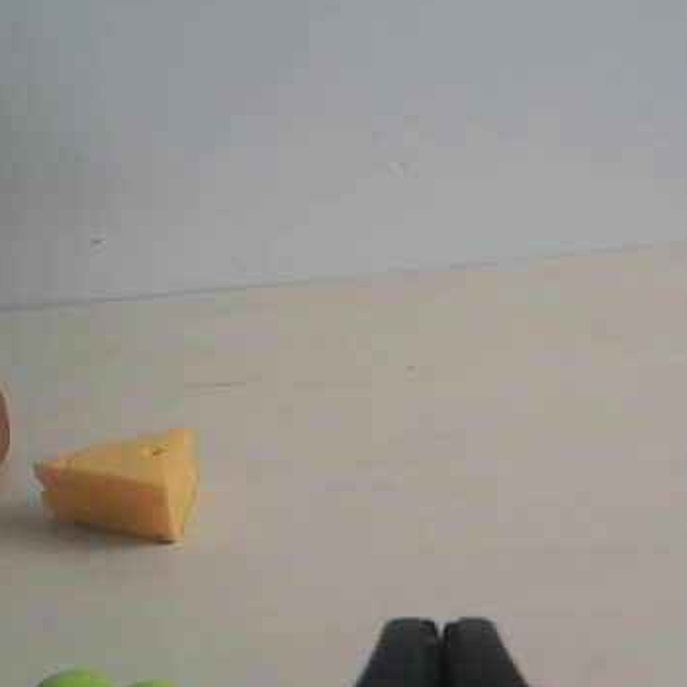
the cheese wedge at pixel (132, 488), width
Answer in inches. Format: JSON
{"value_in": 1.7}
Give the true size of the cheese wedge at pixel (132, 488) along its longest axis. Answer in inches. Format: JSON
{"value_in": 2.7}
